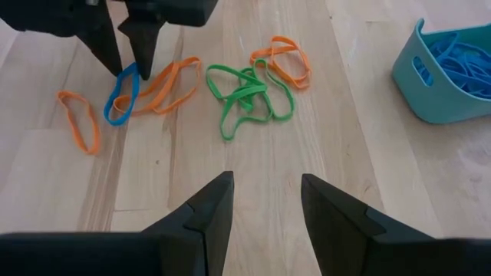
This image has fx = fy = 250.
(1) distance gripper fingertips→the teal basket at [442, 103]?
Solution: 0.214m.
